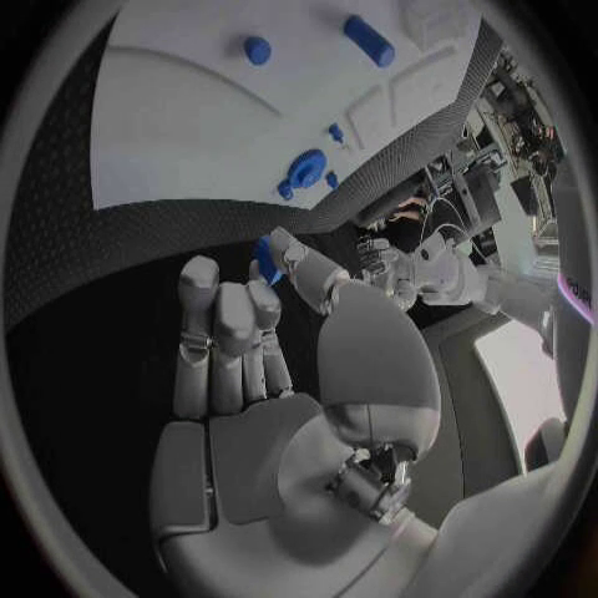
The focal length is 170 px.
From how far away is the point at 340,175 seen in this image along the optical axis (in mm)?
293

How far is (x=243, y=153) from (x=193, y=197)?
0.067 m

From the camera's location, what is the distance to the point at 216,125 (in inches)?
3.87

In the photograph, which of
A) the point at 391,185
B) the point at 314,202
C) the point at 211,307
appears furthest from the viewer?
the point at 391,185

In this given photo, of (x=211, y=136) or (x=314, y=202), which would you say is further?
(x=314, y=202)

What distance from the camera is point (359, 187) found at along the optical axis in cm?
41.6

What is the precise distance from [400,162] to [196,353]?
0.558 meters

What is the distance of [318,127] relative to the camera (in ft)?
0.510

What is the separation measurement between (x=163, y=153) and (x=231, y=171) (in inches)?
3.03

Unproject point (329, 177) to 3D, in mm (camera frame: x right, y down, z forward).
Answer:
(63, -170, 262)

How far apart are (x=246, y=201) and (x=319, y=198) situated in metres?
0.194

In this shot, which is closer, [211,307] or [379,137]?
[211,307]

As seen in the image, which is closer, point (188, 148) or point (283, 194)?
point (188, 148)

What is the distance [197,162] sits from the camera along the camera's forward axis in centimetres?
11.9

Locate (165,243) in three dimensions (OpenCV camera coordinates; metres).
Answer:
(-0.178, -0.061, 0.187)

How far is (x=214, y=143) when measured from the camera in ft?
0.372

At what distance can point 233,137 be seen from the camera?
0.119 meters

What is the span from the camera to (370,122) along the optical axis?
16.8 cm

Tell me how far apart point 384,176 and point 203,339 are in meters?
0.561

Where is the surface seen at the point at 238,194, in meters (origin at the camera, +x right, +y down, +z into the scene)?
(-0.073, -0.110, 0.199)

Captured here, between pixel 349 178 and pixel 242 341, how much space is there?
0.385 m

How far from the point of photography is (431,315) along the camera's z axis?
2.444m

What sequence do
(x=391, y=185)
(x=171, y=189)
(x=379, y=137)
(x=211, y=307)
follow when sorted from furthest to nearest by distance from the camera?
(x=391, y=185)
(x=379, y=137)
(x=171, y=189)
(x=211, y=307)
